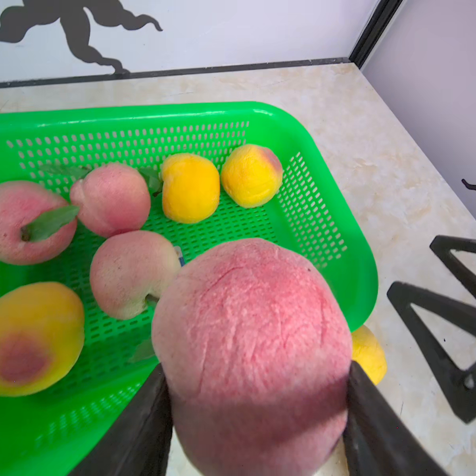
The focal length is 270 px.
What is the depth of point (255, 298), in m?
0.078
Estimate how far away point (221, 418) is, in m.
0.068
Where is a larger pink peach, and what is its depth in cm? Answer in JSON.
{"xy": [251, 336], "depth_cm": 7.3}
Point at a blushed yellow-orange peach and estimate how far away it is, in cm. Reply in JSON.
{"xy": [26, 336], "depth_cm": 18.2}
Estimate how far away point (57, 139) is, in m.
0.251
